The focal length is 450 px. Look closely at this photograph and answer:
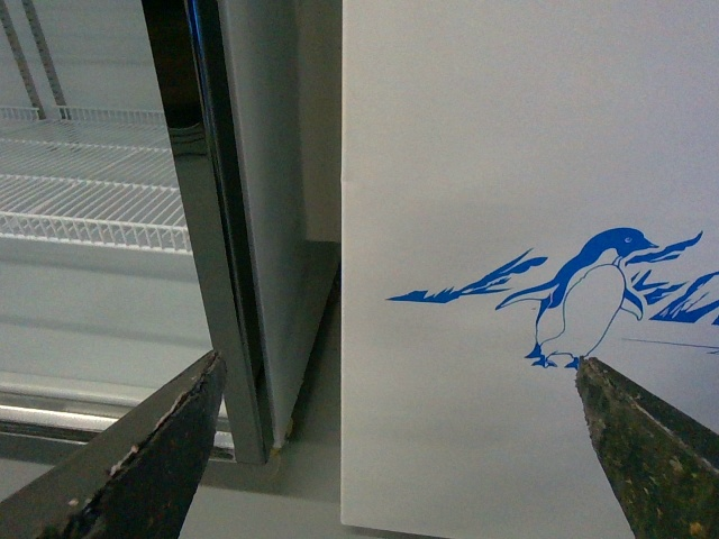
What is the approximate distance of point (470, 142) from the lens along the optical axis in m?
0.260

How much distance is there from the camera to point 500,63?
9.31 inches

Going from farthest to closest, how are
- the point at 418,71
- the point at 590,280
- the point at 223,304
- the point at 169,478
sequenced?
1. the point at 223,304
2. the point at 590,280
3. the point at 418,71
4. the point at 169,478

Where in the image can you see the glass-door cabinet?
(212, 224)

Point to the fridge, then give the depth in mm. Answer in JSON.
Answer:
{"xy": [473, 147], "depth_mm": 262}

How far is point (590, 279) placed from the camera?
0.302 m

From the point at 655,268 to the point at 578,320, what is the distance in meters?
0.060

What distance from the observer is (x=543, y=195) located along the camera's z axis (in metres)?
0.273

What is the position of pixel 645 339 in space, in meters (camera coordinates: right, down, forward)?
(0.209, 0.047, 0.323)

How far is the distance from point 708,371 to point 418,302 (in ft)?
0.726

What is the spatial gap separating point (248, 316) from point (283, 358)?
0.131m

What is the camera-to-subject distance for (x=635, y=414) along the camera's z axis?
0.263 ft

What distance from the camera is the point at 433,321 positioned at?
34.0cm

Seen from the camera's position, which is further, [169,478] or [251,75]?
[251,75]

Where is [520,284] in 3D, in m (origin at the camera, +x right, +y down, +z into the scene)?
(0.113, 0.006, 0.312)

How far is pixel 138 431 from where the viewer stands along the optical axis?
72mm

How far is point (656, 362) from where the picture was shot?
13.06 inches

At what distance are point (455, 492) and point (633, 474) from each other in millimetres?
419

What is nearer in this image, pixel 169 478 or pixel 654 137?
pixel 169 478
